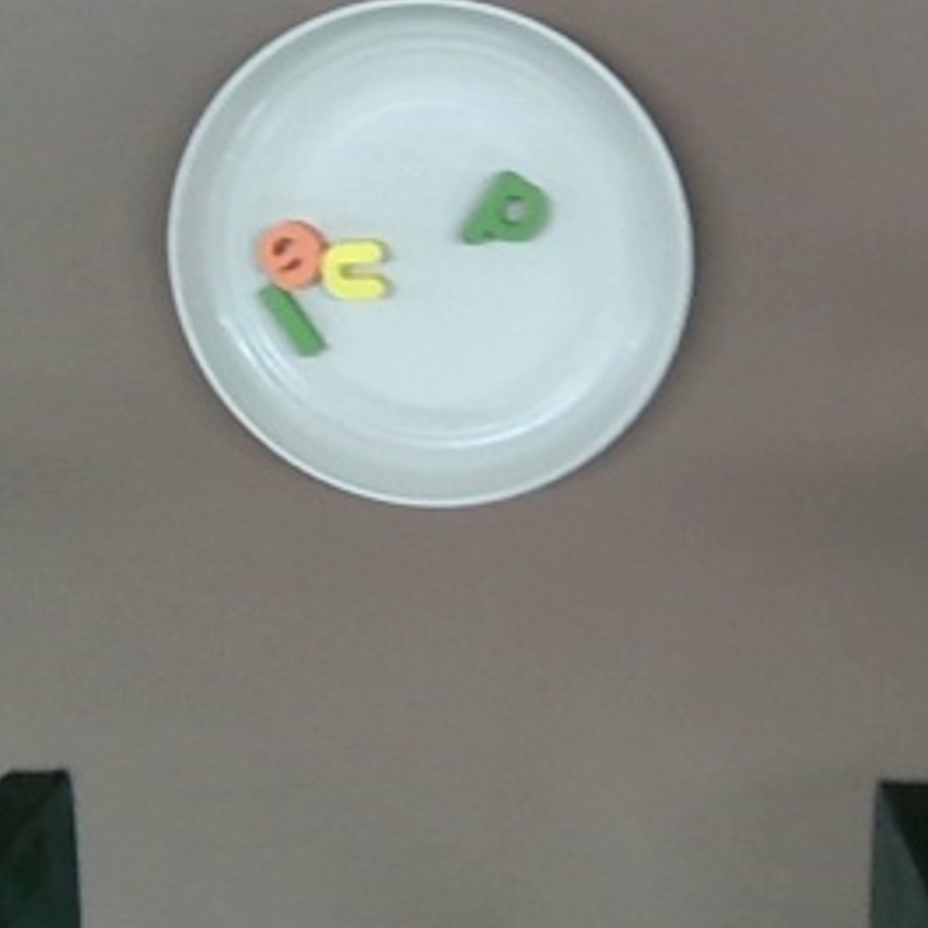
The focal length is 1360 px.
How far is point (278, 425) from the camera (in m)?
0.545
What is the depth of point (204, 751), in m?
0.603
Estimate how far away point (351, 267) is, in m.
0.539
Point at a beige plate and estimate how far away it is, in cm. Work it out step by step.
Pixel: (432, 50)
Edges: (166, 252), (691, 252)
Size in the image = 691 - 166 = 525 px
Real size: about 20.1 cm
Distance from the camera = focal length * real size / size in the image = 1360 * 20.1 / 525 = 52.1 cm
